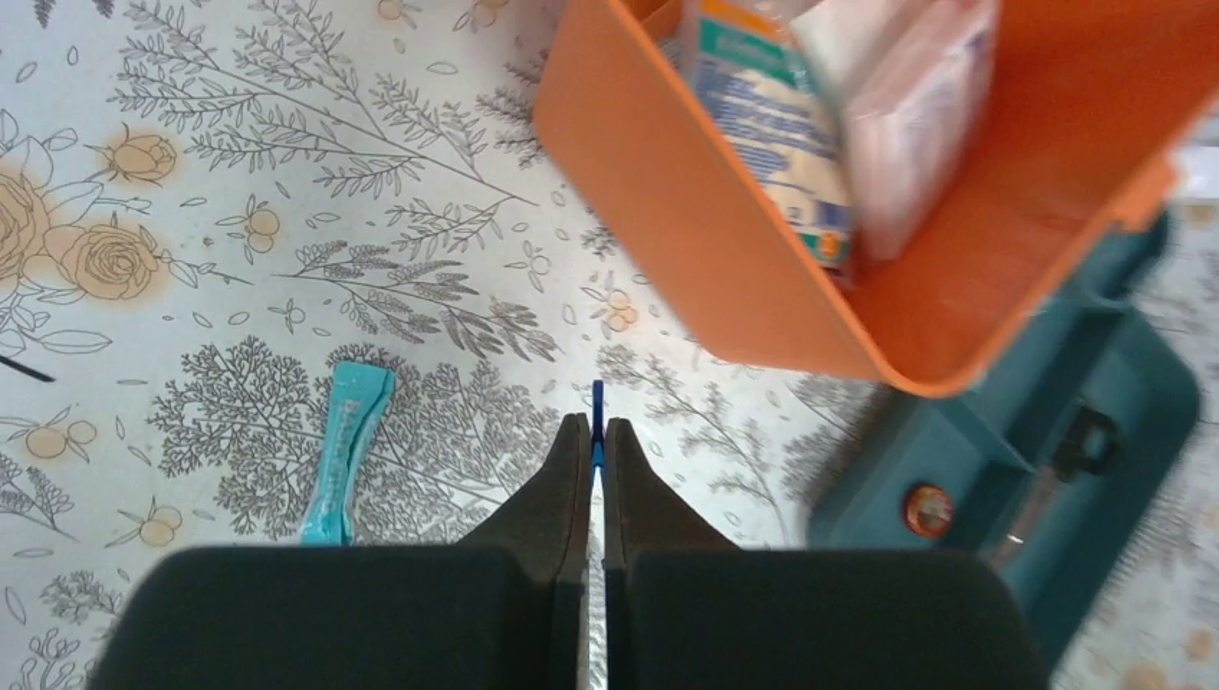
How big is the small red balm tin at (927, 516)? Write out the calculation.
Physical size ≈ 2.7 cm
Edges: (927, 483), (927, 536)
Size in pixels = 536 − 483 = 53 px
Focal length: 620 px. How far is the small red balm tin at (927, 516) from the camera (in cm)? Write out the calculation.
Distance from the camera = focal length × physical size / size in pixels = 620 × 2.7 / 53 = 31.6 cm
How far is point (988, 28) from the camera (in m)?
0.245
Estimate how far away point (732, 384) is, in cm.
28.8
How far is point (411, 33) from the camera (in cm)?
24.5
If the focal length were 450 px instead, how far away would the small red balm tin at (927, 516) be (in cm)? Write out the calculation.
Distance from the camera = focal length × physical size / size in pixels = 450 × 2.7 / 53 = 22.9 cm
